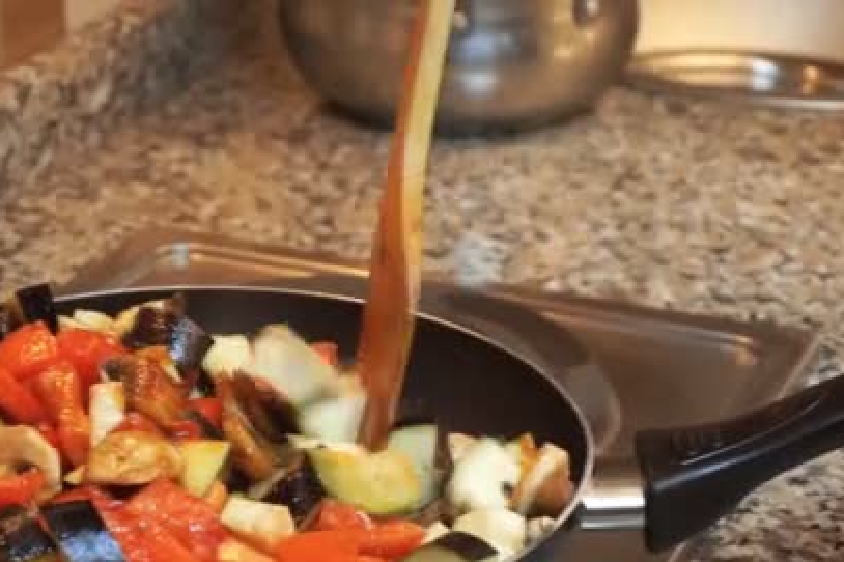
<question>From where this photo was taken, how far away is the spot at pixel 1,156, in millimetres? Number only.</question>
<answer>1391</answer>
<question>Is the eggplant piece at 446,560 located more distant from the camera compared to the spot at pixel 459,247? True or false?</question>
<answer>False</answer>
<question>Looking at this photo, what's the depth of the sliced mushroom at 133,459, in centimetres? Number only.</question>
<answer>95.3</answer>
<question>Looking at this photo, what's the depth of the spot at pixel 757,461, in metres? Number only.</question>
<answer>0.959</answer>
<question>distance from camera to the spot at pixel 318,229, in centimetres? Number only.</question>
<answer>140.8</answer>
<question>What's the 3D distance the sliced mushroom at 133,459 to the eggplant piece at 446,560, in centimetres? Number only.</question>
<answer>11.4</answer>
